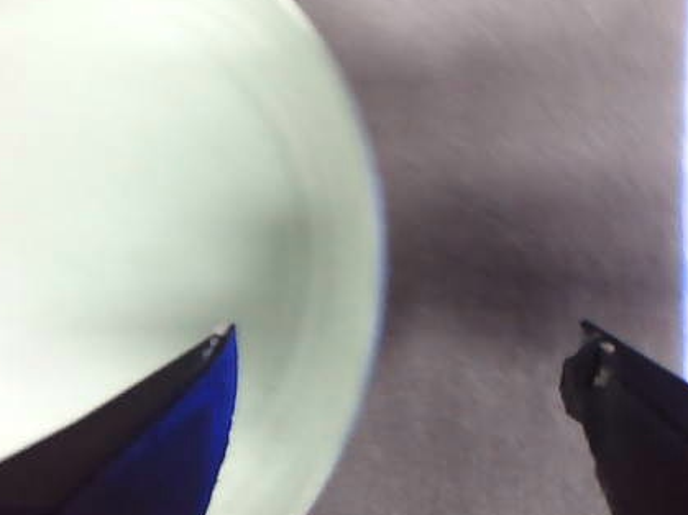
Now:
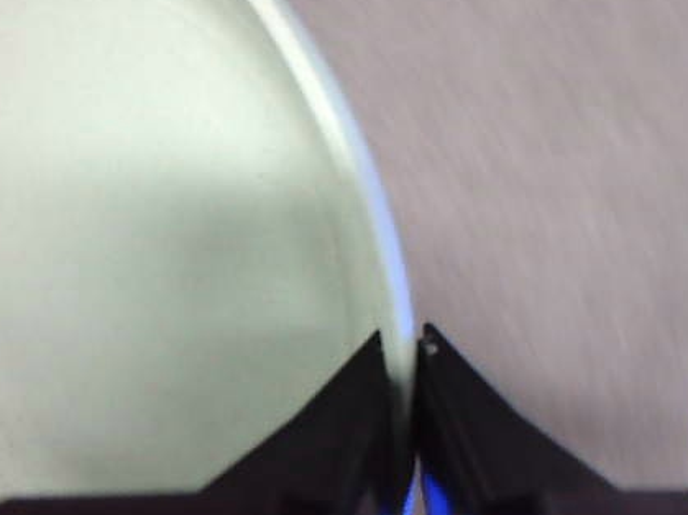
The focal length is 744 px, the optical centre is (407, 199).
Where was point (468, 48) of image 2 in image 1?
out of view
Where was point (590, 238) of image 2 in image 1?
out of view
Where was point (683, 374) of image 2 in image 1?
[661, 37]
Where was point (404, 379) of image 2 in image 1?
on the gripper
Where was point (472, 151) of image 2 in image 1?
out of view
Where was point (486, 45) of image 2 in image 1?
out of view
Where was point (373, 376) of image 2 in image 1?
on the gripper
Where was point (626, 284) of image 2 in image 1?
out of view
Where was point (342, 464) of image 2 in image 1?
on the gripper
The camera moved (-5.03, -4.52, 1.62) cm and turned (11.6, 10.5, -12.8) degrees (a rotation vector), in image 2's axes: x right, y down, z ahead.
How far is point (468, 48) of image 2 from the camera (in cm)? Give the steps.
Match in image 1: out of view, so can't triangulate
Depth: about 30.9 cm
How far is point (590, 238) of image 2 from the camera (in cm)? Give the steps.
Match in image 1: out of view, so can't triangulate
Depth: about 27.0 cm
